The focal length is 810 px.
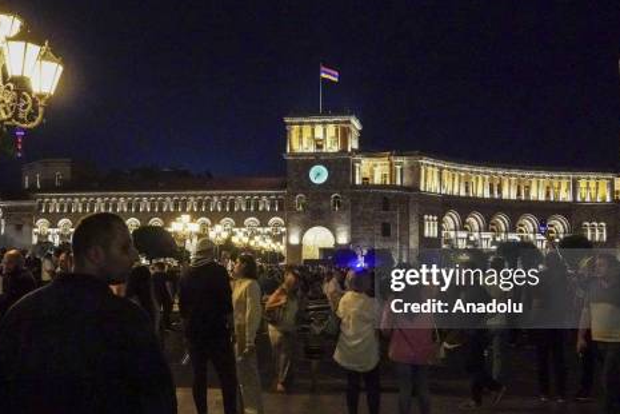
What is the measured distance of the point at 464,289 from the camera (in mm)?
10848

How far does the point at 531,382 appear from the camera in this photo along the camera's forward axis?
11.9 meters

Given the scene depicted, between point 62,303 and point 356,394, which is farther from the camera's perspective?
point 356,394

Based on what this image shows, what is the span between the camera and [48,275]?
14.3 m

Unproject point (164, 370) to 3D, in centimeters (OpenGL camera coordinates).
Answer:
(-49, -55, -277)

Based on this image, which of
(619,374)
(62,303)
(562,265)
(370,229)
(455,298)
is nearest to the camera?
(62,303)

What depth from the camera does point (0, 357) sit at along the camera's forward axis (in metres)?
2.85

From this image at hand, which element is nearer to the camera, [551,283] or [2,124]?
[2,124]

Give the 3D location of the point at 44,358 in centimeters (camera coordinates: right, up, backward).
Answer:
(-90, -51, -276)

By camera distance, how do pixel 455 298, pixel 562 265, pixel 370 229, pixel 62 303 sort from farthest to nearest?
pixel 370 229, pixel 562 265, pixel 455 298, pixel 62 303

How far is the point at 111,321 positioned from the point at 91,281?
7.8 inches

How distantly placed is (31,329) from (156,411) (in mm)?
528

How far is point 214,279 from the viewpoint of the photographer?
8148 mm

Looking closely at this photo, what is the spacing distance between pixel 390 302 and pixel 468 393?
3013 mm

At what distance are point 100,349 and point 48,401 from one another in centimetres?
25

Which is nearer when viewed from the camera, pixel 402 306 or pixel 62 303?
pixel 62 303

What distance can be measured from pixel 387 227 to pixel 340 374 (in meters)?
68.0

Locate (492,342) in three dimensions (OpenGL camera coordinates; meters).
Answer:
(2.39, -1.77, -10.73)

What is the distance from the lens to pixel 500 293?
10807 mm

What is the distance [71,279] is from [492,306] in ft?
27.7

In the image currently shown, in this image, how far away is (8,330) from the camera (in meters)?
2.86

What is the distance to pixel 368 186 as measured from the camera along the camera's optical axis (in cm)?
7911

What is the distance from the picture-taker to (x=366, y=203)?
78.5m
